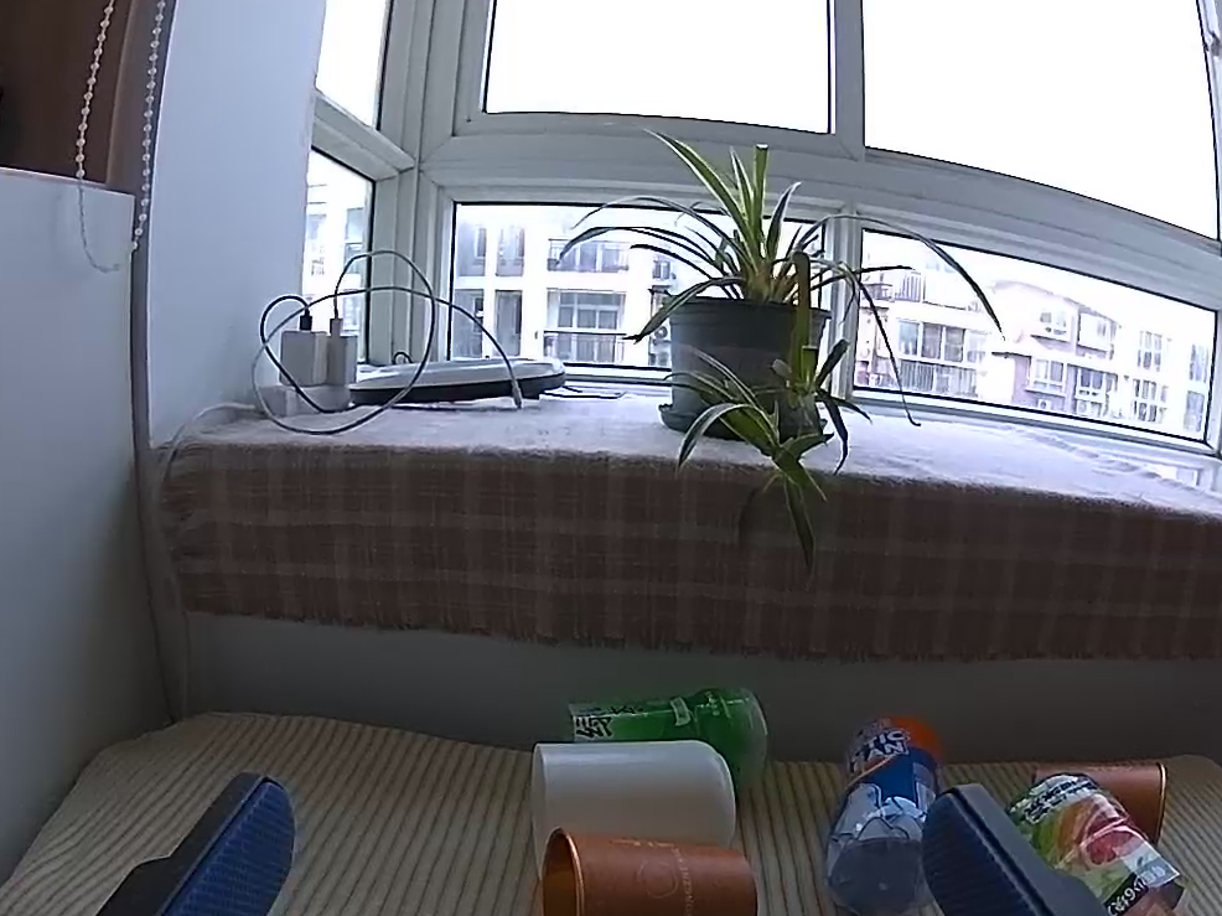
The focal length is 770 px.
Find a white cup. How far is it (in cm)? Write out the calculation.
Position in the image: (621, 790)
Opposite edges: (530, 809), (734, 797)
Apparent span = √((734 − 530)² + (809 − 797)²) = 204 px
Real span ≈ 9.7 cm
Distance = focal length × real span / apparent span = 770 × 9.7 / 204 = 36.6 cm
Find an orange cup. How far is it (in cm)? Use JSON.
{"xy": [621, 901], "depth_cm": 27.7}
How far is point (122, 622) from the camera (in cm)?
48.2
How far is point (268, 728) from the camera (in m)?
0.483
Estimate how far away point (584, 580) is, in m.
0.508
